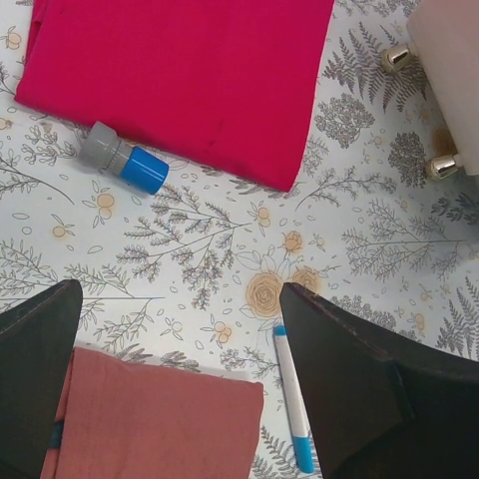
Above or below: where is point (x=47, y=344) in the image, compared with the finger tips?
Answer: below
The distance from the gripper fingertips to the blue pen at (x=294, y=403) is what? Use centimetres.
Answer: 23.9
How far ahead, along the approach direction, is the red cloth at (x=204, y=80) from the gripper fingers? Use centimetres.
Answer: 23.1
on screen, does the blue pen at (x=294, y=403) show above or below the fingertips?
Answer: below
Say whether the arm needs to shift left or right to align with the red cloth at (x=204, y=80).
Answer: right
